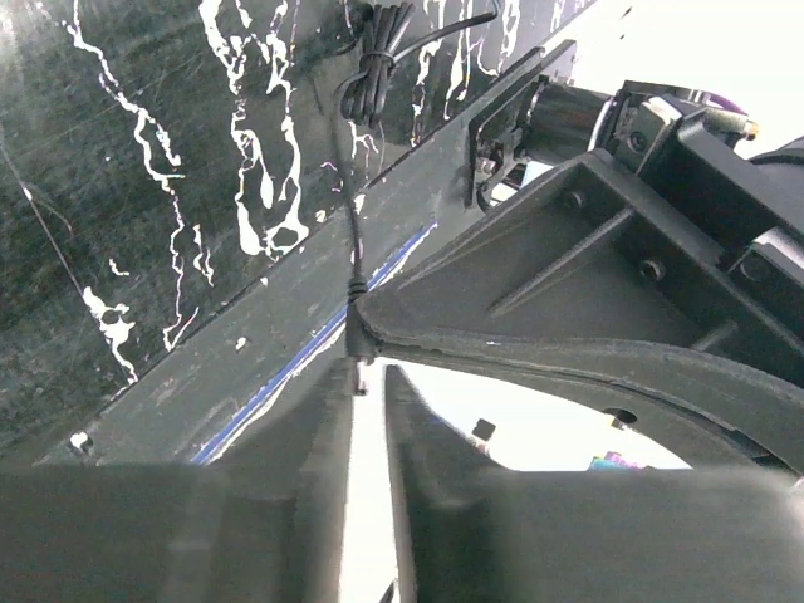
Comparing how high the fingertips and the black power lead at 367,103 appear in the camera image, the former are lower.
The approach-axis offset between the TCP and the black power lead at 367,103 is 15.3 centimetres.
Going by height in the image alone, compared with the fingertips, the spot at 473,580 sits lower.
